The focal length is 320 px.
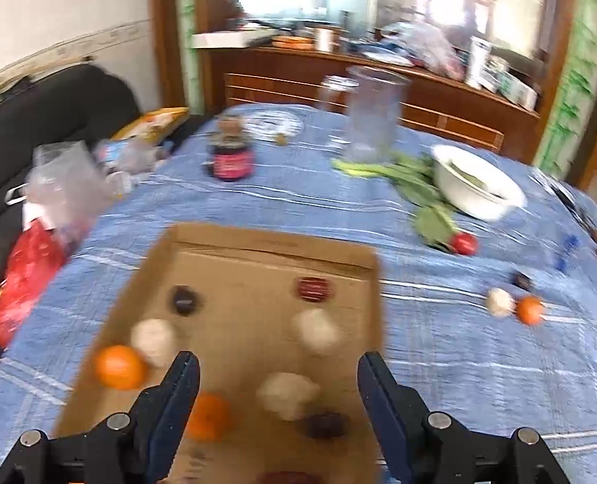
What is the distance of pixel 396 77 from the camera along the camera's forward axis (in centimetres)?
39.9

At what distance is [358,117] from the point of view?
0.424 metres

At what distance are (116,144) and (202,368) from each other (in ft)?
2.951

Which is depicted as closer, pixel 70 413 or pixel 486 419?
pixel 70 413

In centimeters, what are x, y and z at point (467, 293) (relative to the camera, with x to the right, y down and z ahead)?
(17.6, 4.9, 29.8)

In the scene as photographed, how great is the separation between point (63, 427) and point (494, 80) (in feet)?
4.044

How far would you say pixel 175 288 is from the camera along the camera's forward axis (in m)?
0.258

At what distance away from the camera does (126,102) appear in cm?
106.7

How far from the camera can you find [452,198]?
396mm

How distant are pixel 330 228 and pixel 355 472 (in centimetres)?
23.2

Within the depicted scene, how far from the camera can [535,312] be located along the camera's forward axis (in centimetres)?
26.3

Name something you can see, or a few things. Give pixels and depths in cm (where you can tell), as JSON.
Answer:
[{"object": "red fruit", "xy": [464, 243], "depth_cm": 33.0}, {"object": "clear plastic jug", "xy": [372, 115]}, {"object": "blue checked tablecloth", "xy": [490, 391], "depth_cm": 21.9}, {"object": "dark jar", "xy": [230, 157], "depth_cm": 40.2}, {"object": "white bowl", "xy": [479, 183]}, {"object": "shallow cardboard tray", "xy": [271, 245], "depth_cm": 29.5}]

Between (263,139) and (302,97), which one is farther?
(302,97)

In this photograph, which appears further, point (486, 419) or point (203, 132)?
point (203, 132)

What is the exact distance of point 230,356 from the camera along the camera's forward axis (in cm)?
23.5

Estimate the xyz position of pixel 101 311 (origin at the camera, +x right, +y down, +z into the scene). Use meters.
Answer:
(-0.184, 0.062, 0.254)

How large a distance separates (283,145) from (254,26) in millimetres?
847

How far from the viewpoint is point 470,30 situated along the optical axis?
79.6cm
